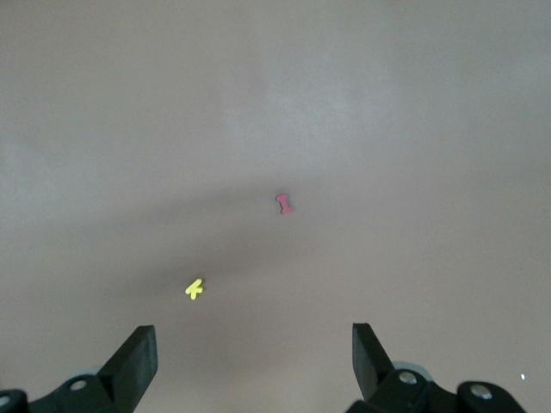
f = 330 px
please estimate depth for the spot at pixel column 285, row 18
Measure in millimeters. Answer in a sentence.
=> The range from the camera to the spot at pixel column 285, row 18 is 498 mm.
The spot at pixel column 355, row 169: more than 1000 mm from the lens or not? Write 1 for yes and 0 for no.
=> 0
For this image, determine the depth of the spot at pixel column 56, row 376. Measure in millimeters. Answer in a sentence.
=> Seen from the camera, the spot at pixel column 56, row 376 lies at a depth of 591 mm.
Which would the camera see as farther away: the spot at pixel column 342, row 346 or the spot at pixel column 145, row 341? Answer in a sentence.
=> Comparing the spot at pixel column 342, row 346 with the spot at pixel column 145, row 341, the object at greater depth is the spot at pixel column 342, row 346.
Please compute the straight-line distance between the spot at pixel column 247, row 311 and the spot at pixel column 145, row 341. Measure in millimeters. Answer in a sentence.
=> A straight line from the spot at pixel column 247, row 311 to the spot at pixel column 145, row 341 would be 457 mm long.
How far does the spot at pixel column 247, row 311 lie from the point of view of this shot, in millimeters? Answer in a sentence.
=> The spot at pixel column 247, row 311 appears at a camera distance of 575 mm.
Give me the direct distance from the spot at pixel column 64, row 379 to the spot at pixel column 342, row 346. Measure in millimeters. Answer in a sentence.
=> Taking depth into account, the spot at pixel column 64, row 379 and the spot at pixel column 342, row 346 are 502 mm apart.
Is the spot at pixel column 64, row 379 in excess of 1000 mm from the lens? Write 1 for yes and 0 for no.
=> 0
